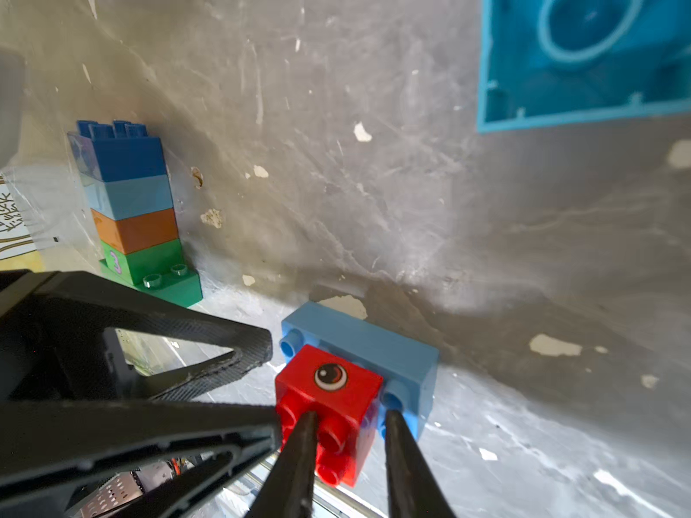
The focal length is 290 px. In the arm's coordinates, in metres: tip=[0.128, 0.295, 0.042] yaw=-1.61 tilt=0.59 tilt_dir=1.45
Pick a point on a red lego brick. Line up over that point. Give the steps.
Red lego brick: at (324, 381)
Going straight down, the gripper lands at: (347, 426)
Offset right in the image ≈ -0.009 m
Offset up in the image ≈ 0.014 m
Image right, in the arm's axes = (cos(yaw), sin(yaw)) = (cos(-1.61), sin(-1.61)) = (-0.039, -0.999)
Image up, in the arm's axes = (-sin(yaw), cos(yaw)) = (0.999, -0.039)
Move = offset right * image right + offset up * image up = -0.009 * (-0.039, -0.999) + 0.014 * (0.999, -0.039) = (0.014, 0.008) m
Target = tip + move = (0.128, 0.295) + (0.014, 0.008) = (0.142, 0.303) m
Length of the move = sqrt(0.014^2 + 0.008^2) = 0.016 m
Lined up to begin with (within 0.02 m)? 0.016 < 0.02, so yes
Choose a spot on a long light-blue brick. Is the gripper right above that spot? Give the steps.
Long light-blue brick: at (370, 340)
Going straight down, the gripper lands at: (347, 426)
Offset right in the image ≈ -0.006 m (measured parallel to the ground, though from here the point appears right of the landing spot)
Offset up in the image ≈ 0.013 m
Image right, in the arm's axes = (cos(yaw), sin(yaw)) = (cos(-1.61), sin(-1.61)) = (-0.039, -0.999)
Image up, in the arm's axes = (-sin(yaw), cos(yaw)) = (0.999, -0.039)
Move = offset right * image right + offset up * image up = -0.006 * (-0.039, -0.999) + 0.013 * (0.999, -0.039) = (0.013, 0.005) m
Target = tip + move = (0.128, 0.295) + (0.013, 0.005) = (0.141, 0.300) m
Length of the move = sqrt(0.013^2 + 0.005^2) = 0.014 m
Lined up (within 0.02 m)? 0.014 < 0.02, so yes
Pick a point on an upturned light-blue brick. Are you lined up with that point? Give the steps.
Upturned light-blue brick: at (594, 58)
Going straight down, the gripper lands at: (347, 426)
Offset right in the image ≈ 0.039 m
Offset up in the image ≈ 0.095 m
Image right, in the arm's axes = (cos(yaw), sin(yaw)) = (cos(-1.61), sin(-1.61)) = (-0.039, -0.999)
Image up, in the arm's axes = (-sin(yaw), cos(yaw)) = (0.999, -0.039)
Move = offset right * image right + offset up * image up = 0.039 * (-0.039, -0.999) + 0.095 * (0.999, -0.039) = (0.093, -0.043) m
Target = tip + move = (0.128, 0.295) + (0.093, -0.043) = (0.221, 0.252) m
Length of the move = sqrt(0.093^2 + (-0.043)^2) = 0.102 m
Lined up (within 0.02 m)? 0.102 >= 0.02, so no
